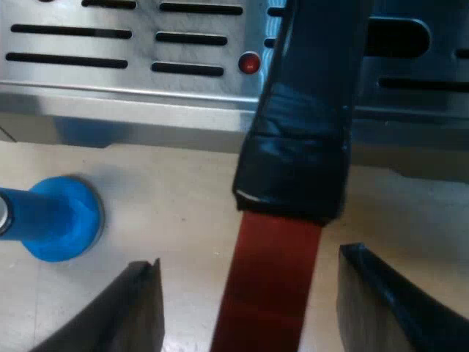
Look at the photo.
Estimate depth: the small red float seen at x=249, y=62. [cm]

21.9 cm

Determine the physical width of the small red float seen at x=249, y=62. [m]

0.011 m

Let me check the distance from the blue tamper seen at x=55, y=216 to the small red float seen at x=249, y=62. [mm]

132 mm

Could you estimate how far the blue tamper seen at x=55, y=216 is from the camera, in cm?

24.3 cm

